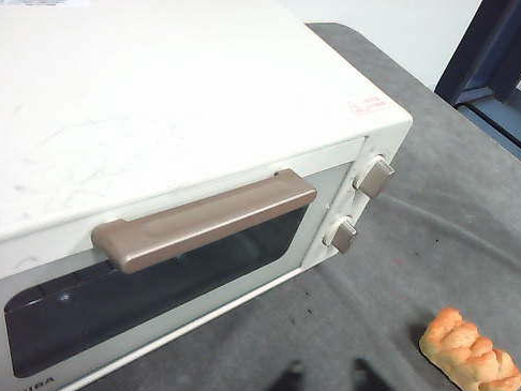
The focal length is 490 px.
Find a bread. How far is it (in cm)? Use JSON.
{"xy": [471, 357], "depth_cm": 48.1}
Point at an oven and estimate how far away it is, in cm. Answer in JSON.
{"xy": [140, 96], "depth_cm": 29.2}
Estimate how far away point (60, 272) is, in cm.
24.4
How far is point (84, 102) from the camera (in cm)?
27.0
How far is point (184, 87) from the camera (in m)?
0.315
